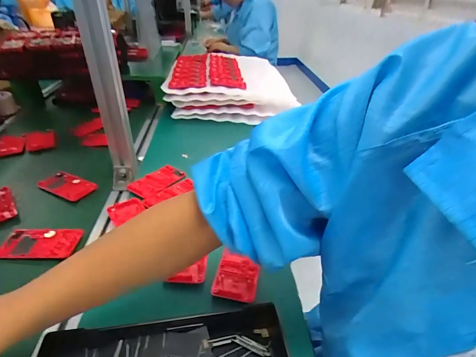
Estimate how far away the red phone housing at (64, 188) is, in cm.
61.2
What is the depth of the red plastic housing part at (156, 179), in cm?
63.2
